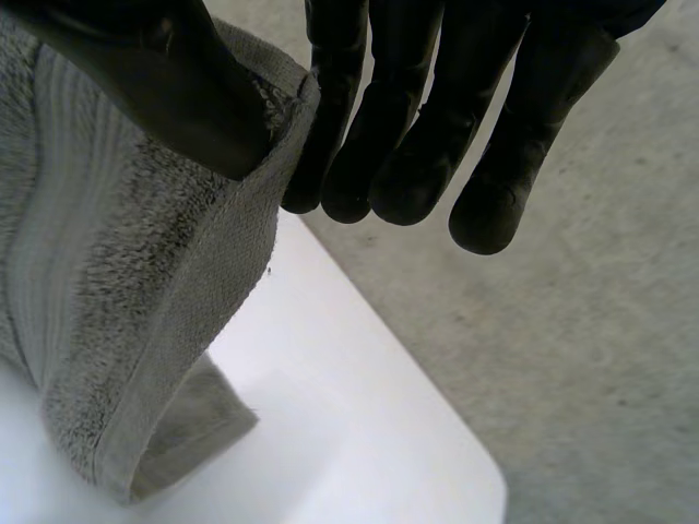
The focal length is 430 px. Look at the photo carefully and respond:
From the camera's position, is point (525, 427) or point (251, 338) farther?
point (525, 427)

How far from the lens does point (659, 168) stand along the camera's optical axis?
1.882ft

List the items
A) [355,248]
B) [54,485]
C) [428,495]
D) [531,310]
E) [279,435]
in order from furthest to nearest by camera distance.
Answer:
[355,248], [531,310], [428,495], [279,435], [54,485]

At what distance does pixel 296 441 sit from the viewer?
1.426 feet

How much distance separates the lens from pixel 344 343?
634 mm

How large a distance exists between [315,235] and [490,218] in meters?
0.700

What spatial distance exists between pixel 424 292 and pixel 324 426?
1.036 feet

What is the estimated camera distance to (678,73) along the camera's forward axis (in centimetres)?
55.8

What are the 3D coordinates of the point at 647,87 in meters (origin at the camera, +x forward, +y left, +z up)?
(0.573, -0.406, 0.230)

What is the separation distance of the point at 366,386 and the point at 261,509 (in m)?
0.252

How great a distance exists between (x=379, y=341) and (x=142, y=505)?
44.9cm

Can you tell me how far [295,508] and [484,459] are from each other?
0.398 m

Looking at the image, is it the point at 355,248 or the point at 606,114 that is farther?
the point at 355,248

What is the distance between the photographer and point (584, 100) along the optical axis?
60.4 cm

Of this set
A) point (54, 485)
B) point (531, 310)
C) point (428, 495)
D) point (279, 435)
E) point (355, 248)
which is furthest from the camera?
point (355, 248)

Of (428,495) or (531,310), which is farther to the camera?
(531,310)

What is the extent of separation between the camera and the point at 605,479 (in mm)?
625

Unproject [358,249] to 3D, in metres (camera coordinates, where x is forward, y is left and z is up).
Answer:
(0.765, -0.023, 0.016)

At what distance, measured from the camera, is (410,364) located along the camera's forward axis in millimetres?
708

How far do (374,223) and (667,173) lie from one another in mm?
425

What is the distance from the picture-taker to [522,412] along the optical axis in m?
0.668

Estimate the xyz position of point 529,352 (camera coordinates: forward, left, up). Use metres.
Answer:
(0.659, -0.282, -0.144)

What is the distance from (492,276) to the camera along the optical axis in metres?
0.674
